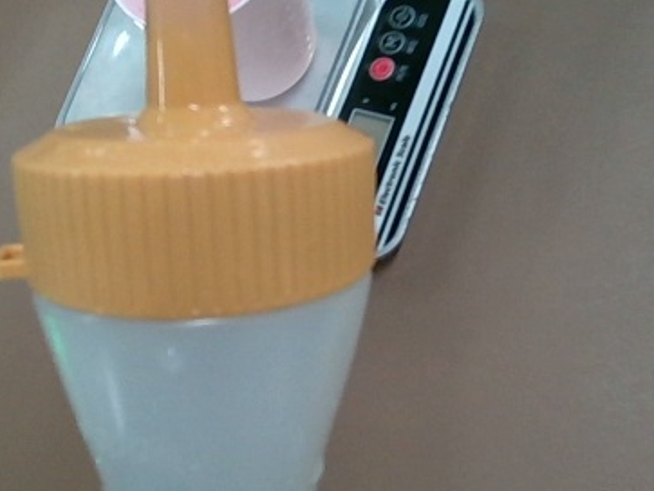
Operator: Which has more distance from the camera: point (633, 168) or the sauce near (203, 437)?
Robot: point (633, 168)
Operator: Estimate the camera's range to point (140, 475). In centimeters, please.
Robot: 9.5 cm
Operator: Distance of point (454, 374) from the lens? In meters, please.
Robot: 0.320 m
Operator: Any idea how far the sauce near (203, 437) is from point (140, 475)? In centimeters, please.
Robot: 1.3 cm
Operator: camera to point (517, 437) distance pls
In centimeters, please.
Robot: 30.6 cm
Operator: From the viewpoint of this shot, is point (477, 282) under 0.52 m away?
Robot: yes
